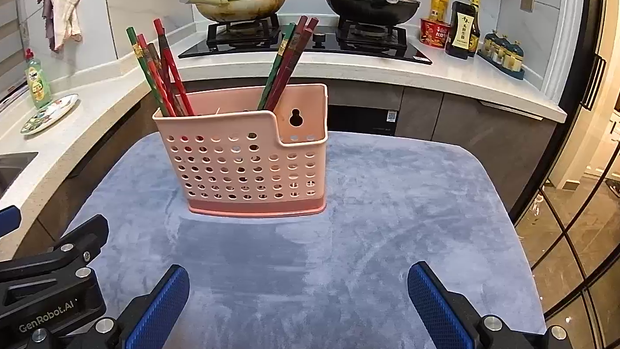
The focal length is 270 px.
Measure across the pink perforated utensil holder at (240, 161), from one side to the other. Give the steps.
Physical size: about 15.8 cm
Opposite edges: (239, 87), (246, 216)
Size in pixels = sqrt((246 - 239)^2 + (216 - 87)^2) = 129 px
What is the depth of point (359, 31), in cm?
79.2
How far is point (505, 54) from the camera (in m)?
0.74
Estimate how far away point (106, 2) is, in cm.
47.9
